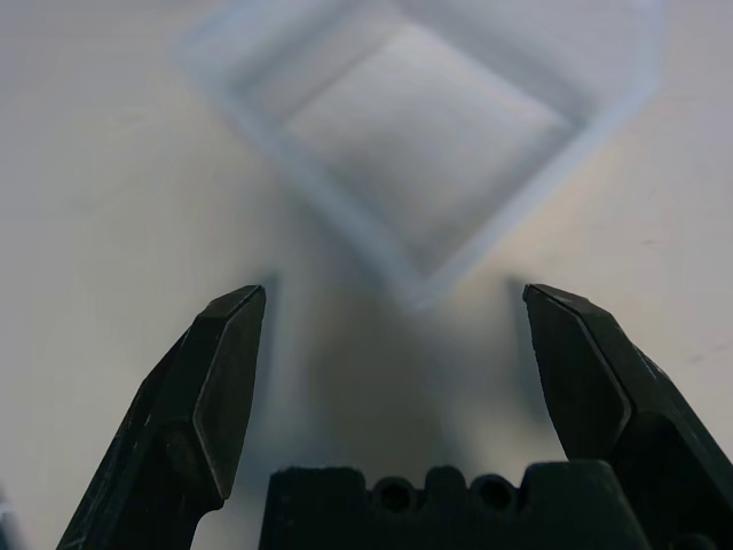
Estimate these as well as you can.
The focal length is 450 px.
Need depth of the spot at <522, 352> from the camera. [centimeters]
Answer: 14.0 cm
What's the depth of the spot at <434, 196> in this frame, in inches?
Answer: 6.4 in
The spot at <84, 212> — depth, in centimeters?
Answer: 18.1 cm
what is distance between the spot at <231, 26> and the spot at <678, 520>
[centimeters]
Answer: 24.0 cm
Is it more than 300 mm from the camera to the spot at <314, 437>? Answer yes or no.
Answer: no
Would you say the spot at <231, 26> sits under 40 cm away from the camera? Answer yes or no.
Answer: yes
